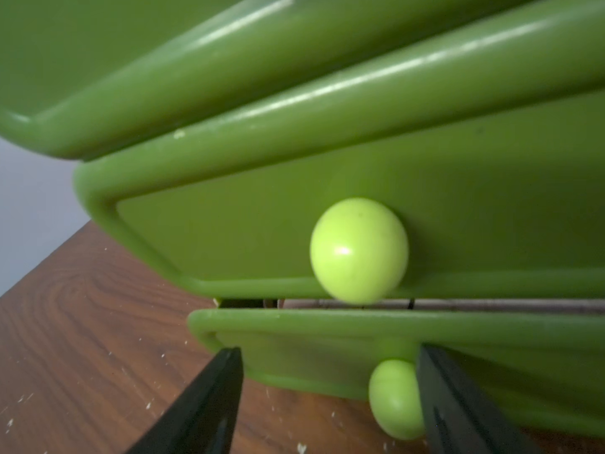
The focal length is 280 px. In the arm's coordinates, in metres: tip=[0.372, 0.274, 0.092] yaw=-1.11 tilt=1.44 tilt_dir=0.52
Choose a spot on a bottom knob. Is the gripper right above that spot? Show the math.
Bottom knob: pixel (394, 400)
Spot straight below the gripper: (374, 438)
Offset right in the picture ≈ 0.021 m
Offset up in the picture ≈ -0.007 m (measured parallel to the ground, though from here the point appears above the landing spot)
Picture right, in the arm's axes = (cos(yaw), sin(yaw)) = (cos(-1.11), sin(-1.11)) = (0.445, -0.896)
Picture up, in the arm's axes = (-sin(yaw), cos(yaw)) = (0.896, 0.445)
Move = offset right × picture right + offset up × picture up = 0.021 × (0.445, -0.896) + (-0.007) × (0.896, 0.445) = (0.003, -0.022) m
Goal = tip + move = (0.372, 0.274) + (0.003, -0.022) = (0.375, 0.252) m
Length of the move = √(0.003² + (-0.022)²) = 0.022 m
Lined up (within 0.02 m)? 0.022 ≥ 0.02, so no
